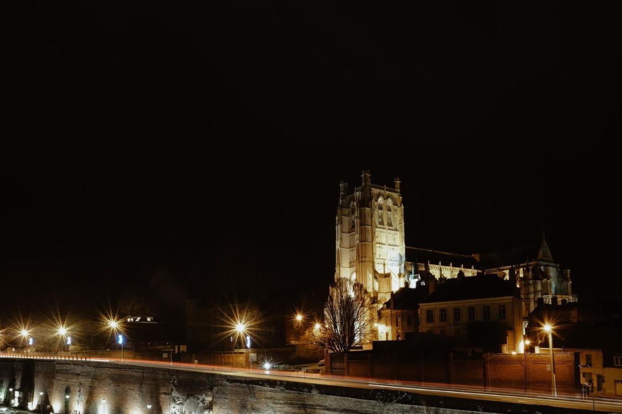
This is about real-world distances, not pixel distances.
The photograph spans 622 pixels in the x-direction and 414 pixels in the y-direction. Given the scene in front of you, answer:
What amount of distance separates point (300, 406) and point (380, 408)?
17.7ft

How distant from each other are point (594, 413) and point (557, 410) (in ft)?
4.17

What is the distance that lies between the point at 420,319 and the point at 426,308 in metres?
2.96

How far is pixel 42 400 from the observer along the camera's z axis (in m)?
54.0

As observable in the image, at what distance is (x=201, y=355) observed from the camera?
5463cm

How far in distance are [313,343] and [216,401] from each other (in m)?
36.5

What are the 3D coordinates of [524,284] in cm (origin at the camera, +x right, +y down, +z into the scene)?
(2751, 1001, 7685)

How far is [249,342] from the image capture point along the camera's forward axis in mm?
58833

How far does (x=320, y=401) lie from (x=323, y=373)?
15.4 meters

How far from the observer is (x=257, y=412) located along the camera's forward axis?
111 ft

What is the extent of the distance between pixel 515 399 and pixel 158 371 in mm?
24447

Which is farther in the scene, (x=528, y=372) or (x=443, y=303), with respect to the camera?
(x=443, y=303)

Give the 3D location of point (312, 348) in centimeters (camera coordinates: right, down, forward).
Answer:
(12, 1687, 7119)

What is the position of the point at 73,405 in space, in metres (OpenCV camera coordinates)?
(-19.89, 16.63, 49.94)

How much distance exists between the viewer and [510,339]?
2073 inches

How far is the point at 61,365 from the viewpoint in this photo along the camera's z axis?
52417 millimetres

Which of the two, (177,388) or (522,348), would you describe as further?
(522,348)

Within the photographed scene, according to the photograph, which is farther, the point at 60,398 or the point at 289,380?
the point at 60,398

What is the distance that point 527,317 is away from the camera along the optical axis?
5629cm

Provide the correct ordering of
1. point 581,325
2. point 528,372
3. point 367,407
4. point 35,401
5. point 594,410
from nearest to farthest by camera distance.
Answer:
point 594,410, point 367,407, point 528,372, point 581,325, point 35,401

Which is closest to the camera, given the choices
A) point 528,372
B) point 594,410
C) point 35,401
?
point 594,410

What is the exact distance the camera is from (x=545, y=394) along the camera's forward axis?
102 ft

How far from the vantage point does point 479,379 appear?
35.1m
